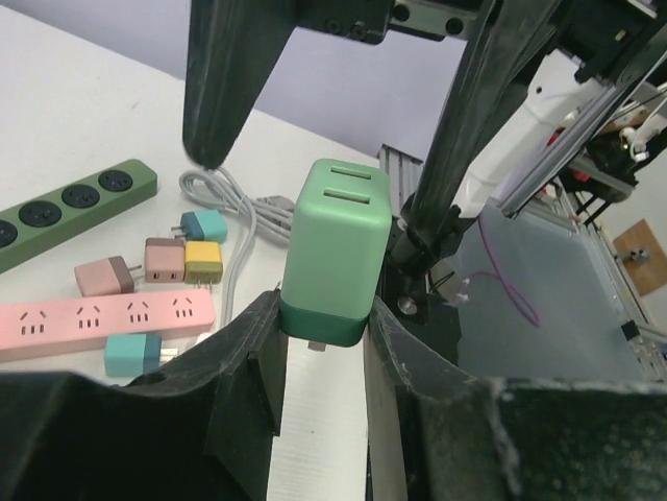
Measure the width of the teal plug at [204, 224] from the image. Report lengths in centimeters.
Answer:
5.6 centimeters, roughly.
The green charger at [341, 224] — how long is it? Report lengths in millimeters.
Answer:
It comes to about 56 millimeters.
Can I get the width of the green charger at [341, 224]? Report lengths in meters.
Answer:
I'd say 0.025 meters.
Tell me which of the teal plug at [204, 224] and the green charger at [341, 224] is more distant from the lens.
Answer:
The teal plug.
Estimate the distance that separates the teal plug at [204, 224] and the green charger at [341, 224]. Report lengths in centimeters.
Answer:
I'd say 42.7 centimeters.
